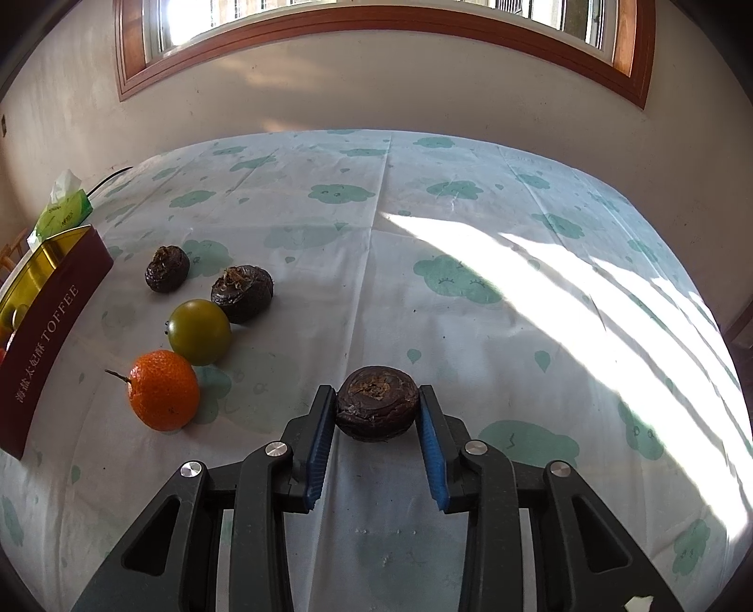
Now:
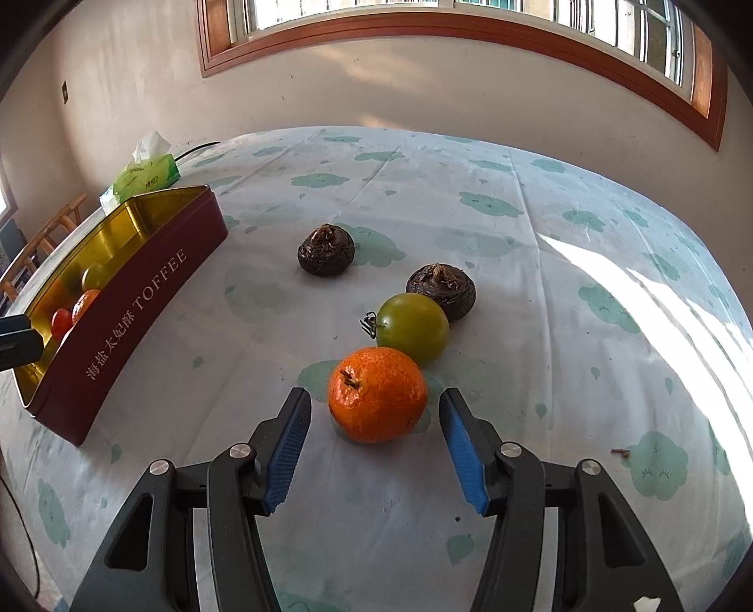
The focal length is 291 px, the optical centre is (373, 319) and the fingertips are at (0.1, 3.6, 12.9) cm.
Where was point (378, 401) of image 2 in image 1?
[141, 393]
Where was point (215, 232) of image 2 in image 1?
[101, 264]
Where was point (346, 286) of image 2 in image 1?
[177, 298]
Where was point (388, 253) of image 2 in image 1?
[219, 261]
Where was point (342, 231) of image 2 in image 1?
[176, 250]
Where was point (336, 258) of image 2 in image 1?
[167, 276]
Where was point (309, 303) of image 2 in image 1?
[149, 318]
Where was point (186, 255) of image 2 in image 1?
[77, 289]
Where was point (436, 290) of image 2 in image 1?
[225, 292]
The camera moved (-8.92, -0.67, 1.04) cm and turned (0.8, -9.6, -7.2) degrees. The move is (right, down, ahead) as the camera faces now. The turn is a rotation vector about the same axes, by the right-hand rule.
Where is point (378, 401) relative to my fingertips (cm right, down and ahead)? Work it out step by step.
In image 1: (141, 393)
Lens distortion: too large to triangulate
Depth ≈ 9.9 cm
Right of the camera = (x − centre x) × depth ÷ focal length = (378 − 373) × 9.9 ÷ 291 = 0.2 cm
Down from the camera = (y − centre y) × depth ÷ focal length = (401 − 319) × 9.9 ÷ 291 = 2.8 cm
Offset = (right, down, depth) − fingertips = (0.2, 2.8, 9.9) − (0.1, 3.6, 12.9) = (0.1, -0.8, -3.0) cm
Would the fingertips close on that exact spot? maybe
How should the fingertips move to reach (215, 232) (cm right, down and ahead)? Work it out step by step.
In image 1: (101, 264)
Lens distortion: too large to triangulate
Depth ≈ 22.0 cm
Right of the camera ≈ -13.9 cm
Down from the camera ≈ -7.7 cm
Offset = (right, down, depth) − fingertips = (-13.9, -7.7, 22.0) − (0.1, 3.6, 12.9) = (-14.0, -11.3, 9.1) cm
Would the fingertips close on that exact spot? no
